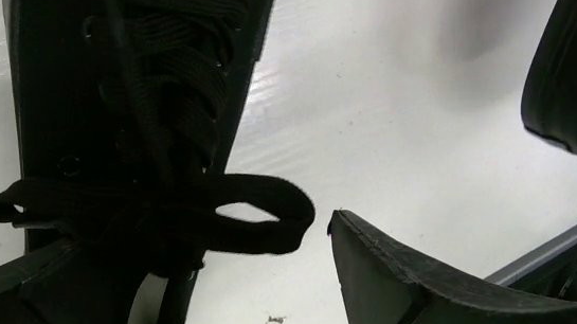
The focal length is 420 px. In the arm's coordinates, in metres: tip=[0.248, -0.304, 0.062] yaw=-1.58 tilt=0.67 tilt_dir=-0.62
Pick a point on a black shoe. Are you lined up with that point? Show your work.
Black shoe: at (553, 91)
Where the gripper would land, going straight down: (230, 216)
Gap right in the picture ≈ 0.133 m
Gap up in the picture ≈ 0.038 m
Picture right, in the arm's axes = (cos(yaw), sin(yaw)) = (cos(-1.58), sin(-1.58)) = (-0.009, -1.000)
Picture up, in the arm's axes = (-sin(yaw), cos(yaw)) = (1.000, -0.009)
Move = gap right * picture right + gap up * picture up = 0.133 * (-0.009, -1.000) + 0.038 * (1.000, -0.009) = (0.037, -0.133) m
Target = tip + move = (0.248, -0.304) + (0.037, -0.133) = (0.285, -0.437) m
Length of the move = sqrt(0.037^2 + (-0.133)^2) = 0.138 m
Lined up (within 0.02 m)? 0.138 >= 0.02, so no
